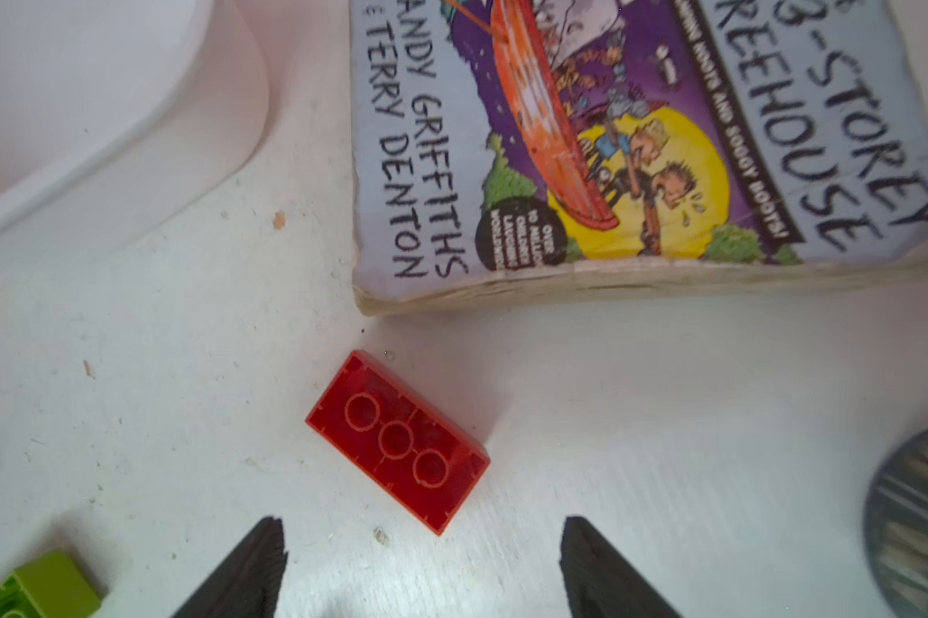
Input: From the camera's view, a person staring at the upturned red brick located at <397, 440> hears 'look at the paperback book located at <635, 122>'. Which way do they turn, left or right?
Output: right
Input: To grab the upturned red brick located at <397, 440> from the side while staying clear of the paperback book located at <635, 122>, approach from its right or left side, camera's view?
Output: left
